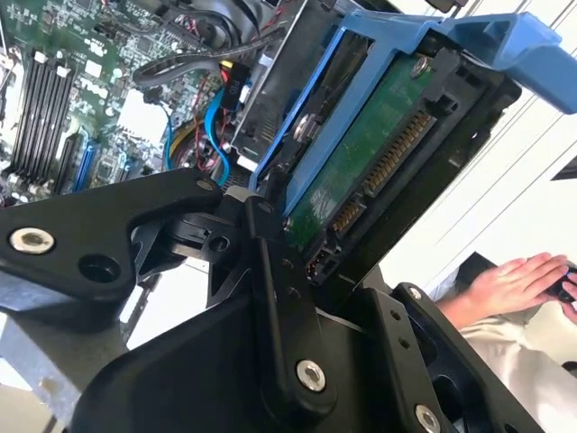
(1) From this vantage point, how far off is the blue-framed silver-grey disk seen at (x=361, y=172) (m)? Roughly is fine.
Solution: 0.10 metres
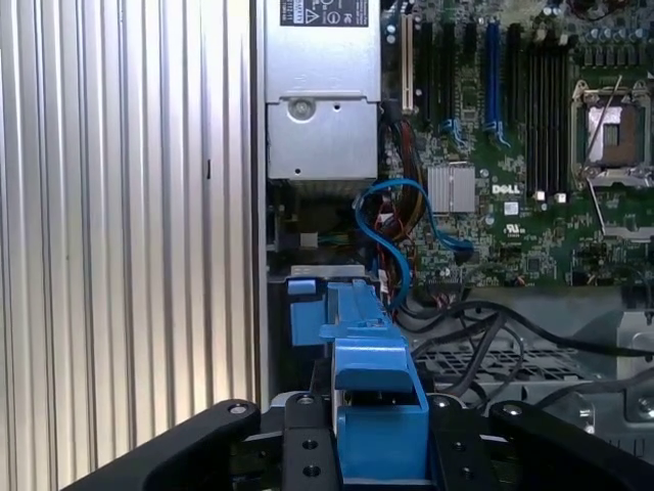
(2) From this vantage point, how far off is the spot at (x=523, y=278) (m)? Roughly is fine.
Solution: 0.38 metres
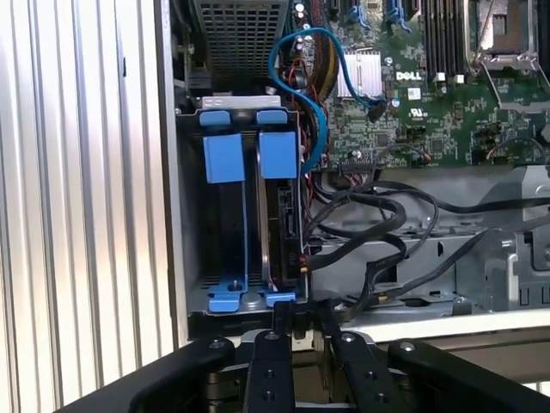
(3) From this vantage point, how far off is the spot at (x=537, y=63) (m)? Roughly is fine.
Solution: 0.35 metres
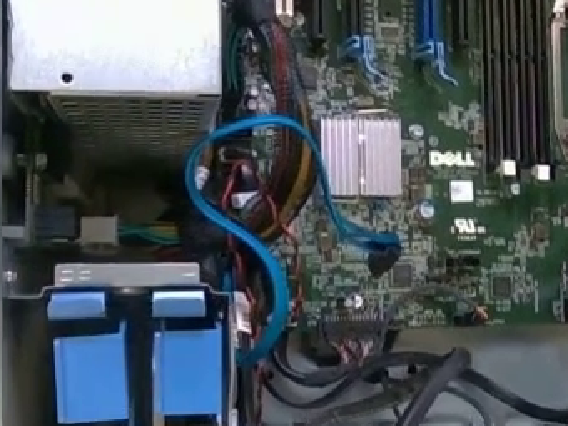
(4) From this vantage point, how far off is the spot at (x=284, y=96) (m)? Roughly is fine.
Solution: 0.29 metres
